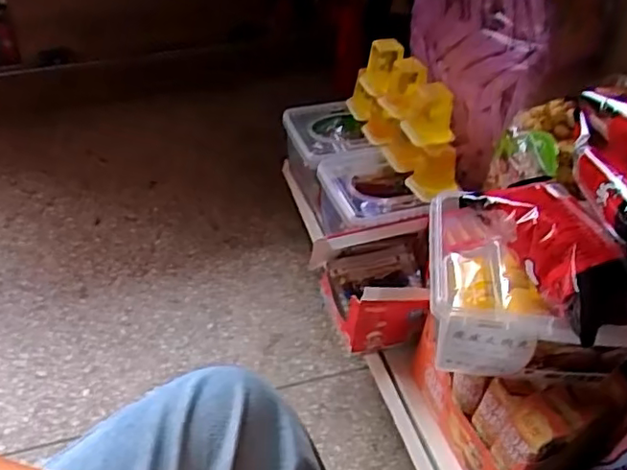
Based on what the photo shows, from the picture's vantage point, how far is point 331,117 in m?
1.07

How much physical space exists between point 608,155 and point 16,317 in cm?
87.9

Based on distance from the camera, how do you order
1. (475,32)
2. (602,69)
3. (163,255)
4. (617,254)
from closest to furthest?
(617,254) < (602,69) < (475,32) < (163,255)

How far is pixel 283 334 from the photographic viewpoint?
98.3cm

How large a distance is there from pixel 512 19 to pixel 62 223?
86.7 centimetres

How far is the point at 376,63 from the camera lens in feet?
3.17

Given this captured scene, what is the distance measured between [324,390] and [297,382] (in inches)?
1.70

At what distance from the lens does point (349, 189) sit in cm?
92.0

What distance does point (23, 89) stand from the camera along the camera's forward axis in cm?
143.7

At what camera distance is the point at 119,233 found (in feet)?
3.71

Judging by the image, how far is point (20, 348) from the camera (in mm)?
923

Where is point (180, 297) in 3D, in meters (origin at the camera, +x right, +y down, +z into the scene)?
(-0.225, 0.107, 1.023)

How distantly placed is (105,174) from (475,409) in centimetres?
98.4

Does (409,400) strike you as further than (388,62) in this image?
No

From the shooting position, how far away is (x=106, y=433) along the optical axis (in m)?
0.43

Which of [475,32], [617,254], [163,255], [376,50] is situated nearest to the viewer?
[617,254]

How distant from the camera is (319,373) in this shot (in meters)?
0.94

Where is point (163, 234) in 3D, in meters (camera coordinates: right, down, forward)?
(-0.287, -0.001, 1.152)

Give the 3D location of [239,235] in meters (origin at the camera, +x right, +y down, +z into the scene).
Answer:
(-0.145, 0.001, 1.174)

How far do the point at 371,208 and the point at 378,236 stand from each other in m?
0.05

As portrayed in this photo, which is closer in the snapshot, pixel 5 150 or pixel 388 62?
pixel 388 62

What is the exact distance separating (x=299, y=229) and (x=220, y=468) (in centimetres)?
79.2

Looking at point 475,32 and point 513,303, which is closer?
point 513,303
